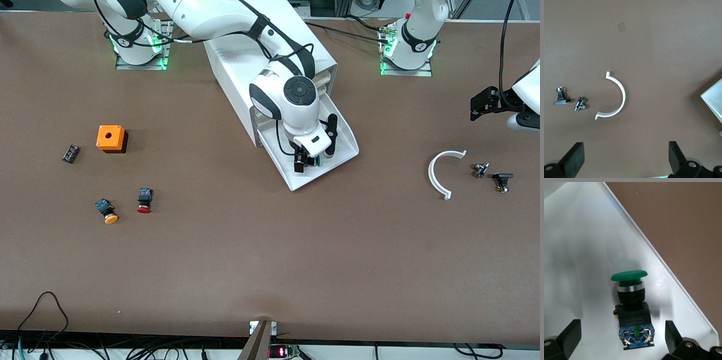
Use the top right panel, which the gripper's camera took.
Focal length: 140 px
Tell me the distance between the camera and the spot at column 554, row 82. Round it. 0.57 meters
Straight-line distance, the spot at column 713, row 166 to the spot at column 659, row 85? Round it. 0.43 meters
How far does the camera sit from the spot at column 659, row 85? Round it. 0.55 meters
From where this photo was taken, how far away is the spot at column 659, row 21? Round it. 0.51 meters
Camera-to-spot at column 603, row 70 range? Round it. 0.55 meters
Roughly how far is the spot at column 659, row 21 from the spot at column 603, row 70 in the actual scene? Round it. 0.27 meters
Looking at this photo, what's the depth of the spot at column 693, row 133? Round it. 0.58 meters
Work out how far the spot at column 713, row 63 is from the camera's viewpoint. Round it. 0.53 meters
